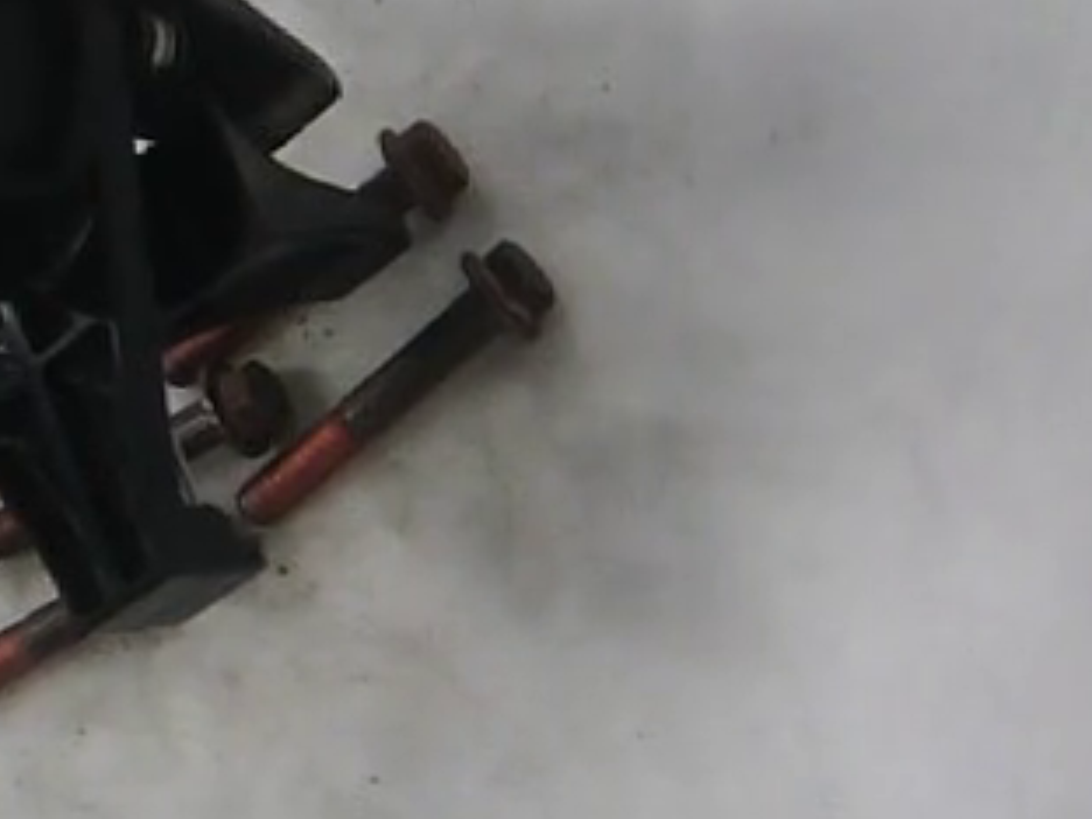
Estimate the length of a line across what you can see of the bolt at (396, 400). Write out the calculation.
Physical span ≈ 7.3 cm
Edges: (274, 523), (534, 263)
Span in pixels = √((534 - 274)² + (523 - 263)²) = 368 px
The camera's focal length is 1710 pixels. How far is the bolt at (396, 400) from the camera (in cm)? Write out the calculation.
Depth = focal length × physical span / span in pixels = 1710 × 7.3 / 368 = 33.9 cm
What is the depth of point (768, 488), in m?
0.304
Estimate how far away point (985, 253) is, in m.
0.298
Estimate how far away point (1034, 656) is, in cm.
28.4
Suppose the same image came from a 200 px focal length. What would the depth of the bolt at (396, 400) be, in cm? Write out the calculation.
Depth = focal length × physical span / span in pixels = 200 × 7.3 / 368 = 4.0 cm
